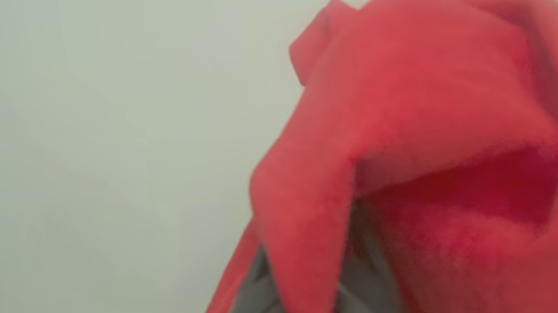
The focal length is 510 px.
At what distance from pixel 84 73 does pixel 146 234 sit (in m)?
0.259

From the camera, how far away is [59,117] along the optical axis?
28.27 inches

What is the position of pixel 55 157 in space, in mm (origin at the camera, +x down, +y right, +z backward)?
(0, -318, -739)

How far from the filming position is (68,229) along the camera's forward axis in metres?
0.786

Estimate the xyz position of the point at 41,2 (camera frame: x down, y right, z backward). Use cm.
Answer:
(-19.7, -30.2, -66.0)

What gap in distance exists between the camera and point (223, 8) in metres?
0.673

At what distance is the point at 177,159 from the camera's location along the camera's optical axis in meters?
0.751

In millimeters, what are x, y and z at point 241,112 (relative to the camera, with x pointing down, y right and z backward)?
(-63, -53, -729)

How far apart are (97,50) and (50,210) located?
10.07 inches

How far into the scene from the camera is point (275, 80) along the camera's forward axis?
71.3cm

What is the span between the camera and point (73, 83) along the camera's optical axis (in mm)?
701

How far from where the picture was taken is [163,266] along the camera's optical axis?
0.822 metres

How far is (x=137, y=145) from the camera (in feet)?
2.427

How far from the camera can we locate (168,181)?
76.4 cm
